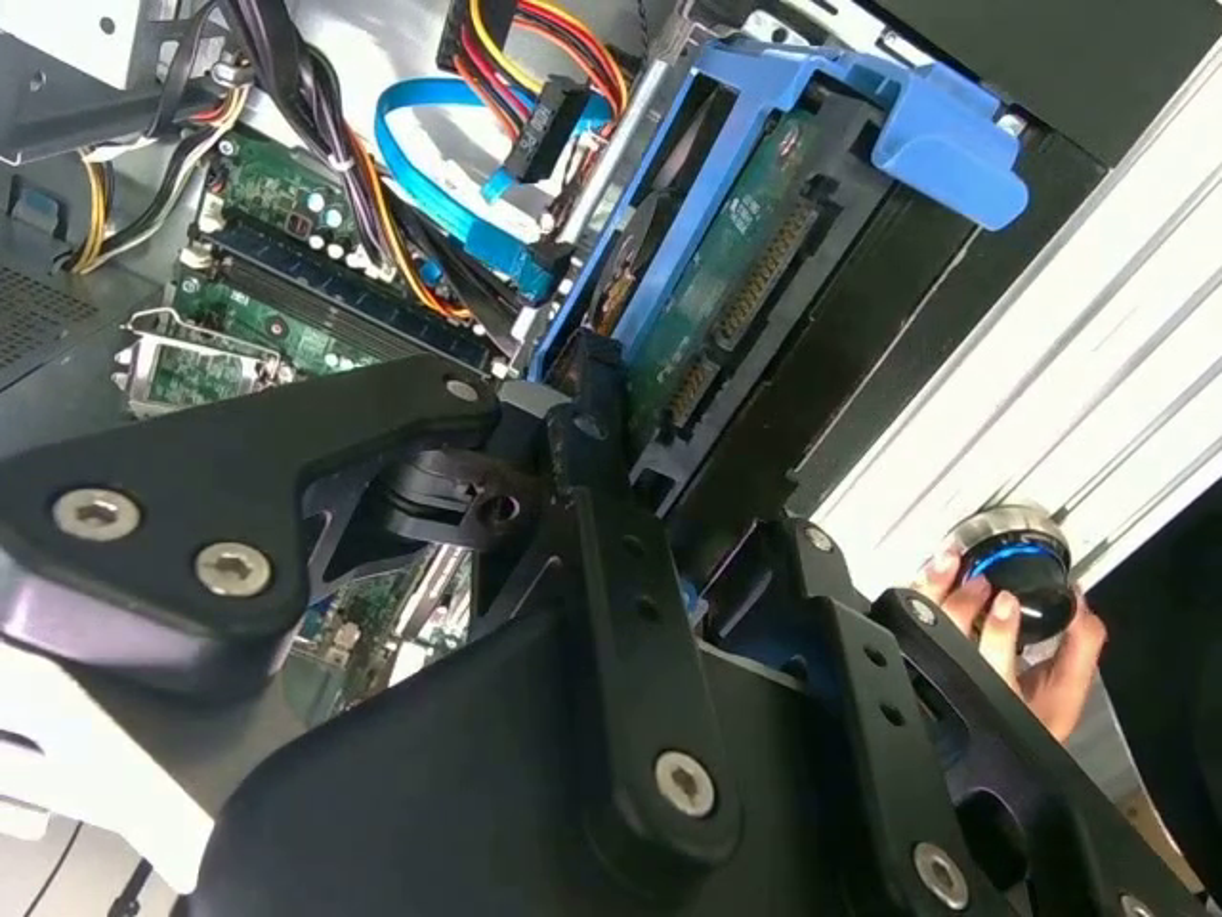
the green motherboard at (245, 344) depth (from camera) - 37.4 cm.
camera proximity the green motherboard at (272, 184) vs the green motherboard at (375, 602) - The green motherboard at (272, 184).
